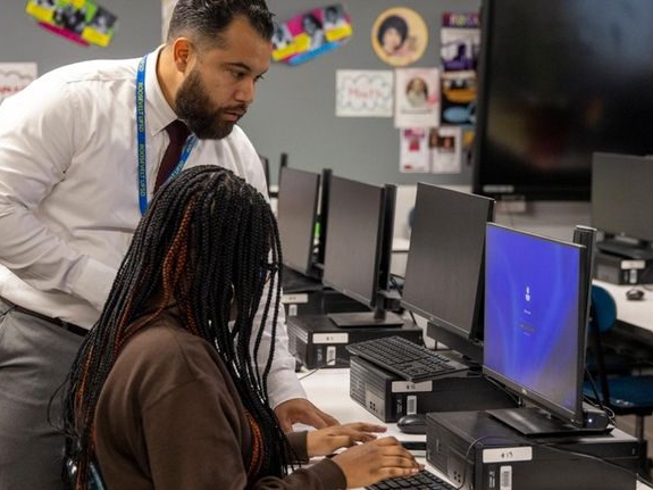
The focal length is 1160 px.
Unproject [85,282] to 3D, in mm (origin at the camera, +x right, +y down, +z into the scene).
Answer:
(-446, 69, 2142)

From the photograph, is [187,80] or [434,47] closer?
[187,80]

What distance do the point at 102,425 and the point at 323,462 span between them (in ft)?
1.26

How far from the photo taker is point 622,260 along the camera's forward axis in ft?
16.6

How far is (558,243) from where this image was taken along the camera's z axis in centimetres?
213

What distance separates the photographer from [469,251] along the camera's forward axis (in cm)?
271

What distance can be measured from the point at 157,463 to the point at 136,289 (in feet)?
0.84

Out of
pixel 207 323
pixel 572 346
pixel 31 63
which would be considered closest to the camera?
pixel 207 323

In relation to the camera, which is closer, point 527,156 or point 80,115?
point 80,115

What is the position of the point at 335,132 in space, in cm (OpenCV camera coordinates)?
(5, -59, 609)

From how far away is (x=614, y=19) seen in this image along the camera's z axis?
20.1 feet

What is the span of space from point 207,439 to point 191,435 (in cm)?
2

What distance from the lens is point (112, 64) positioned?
91.4 inches

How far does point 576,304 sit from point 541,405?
0.86ft

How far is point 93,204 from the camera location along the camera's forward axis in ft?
7.40

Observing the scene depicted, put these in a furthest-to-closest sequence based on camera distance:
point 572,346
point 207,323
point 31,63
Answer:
point 31,63 → point 572,346 → point 207,323

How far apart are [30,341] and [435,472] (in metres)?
0.84

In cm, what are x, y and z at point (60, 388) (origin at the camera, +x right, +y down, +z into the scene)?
(-48, 26, 209)

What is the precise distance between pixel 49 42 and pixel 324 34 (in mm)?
1387

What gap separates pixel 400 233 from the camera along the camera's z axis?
615 cm

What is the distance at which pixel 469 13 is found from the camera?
618 cm

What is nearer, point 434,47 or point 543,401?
point 543,401

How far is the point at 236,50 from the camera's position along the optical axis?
2129mm
